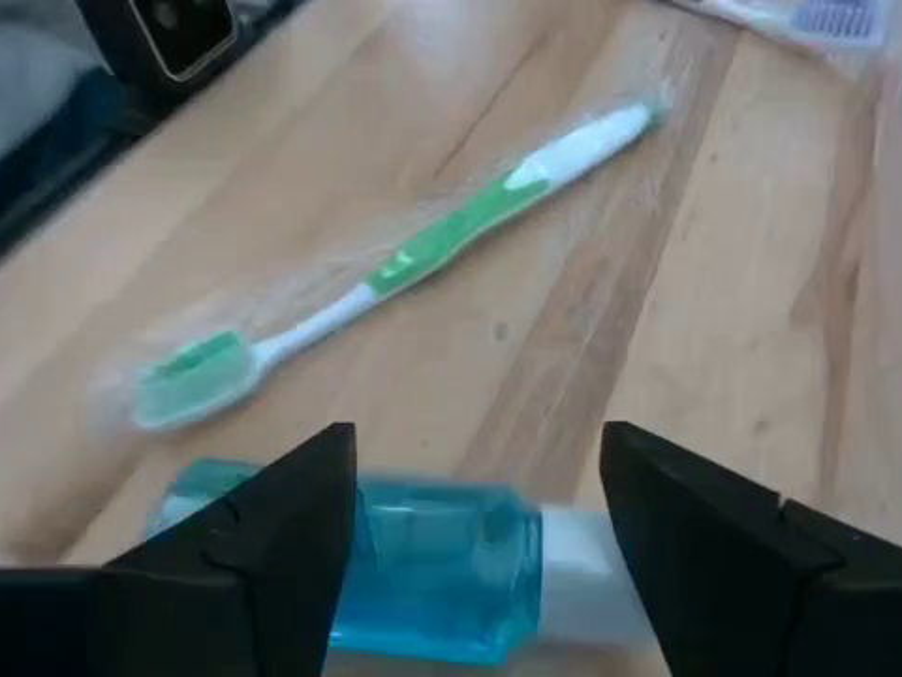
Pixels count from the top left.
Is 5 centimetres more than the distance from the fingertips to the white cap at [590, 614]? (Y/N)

Y

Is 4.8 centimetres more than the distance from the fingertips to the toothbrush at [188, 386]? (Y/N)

N

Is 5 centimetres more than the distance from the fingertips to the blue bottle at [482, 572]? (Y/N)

Y

